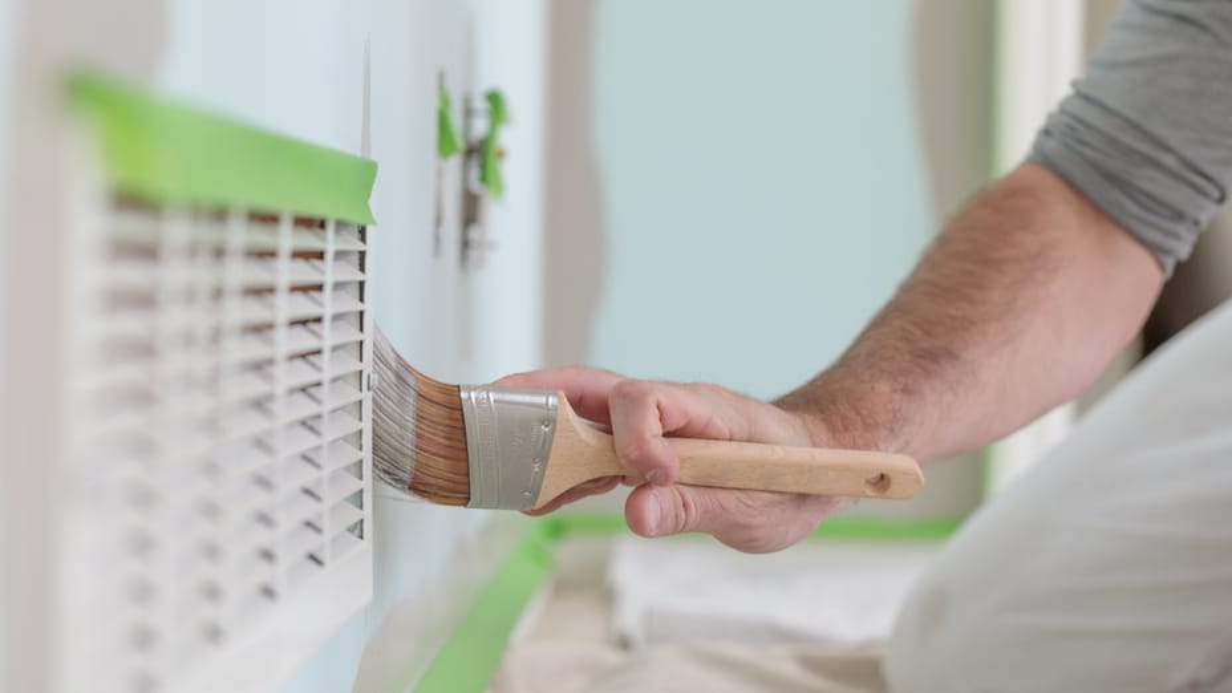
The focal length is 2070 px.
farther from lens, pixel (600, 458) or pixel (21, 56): Pixel (600, 458)
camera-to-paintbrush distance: 88.4 cm
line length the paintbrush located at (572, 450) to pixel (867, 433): 19.4 cm
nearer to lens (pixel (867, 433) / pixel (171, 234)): Pixel (171, 234)
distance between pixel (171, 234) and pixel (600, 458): 30.6 cm
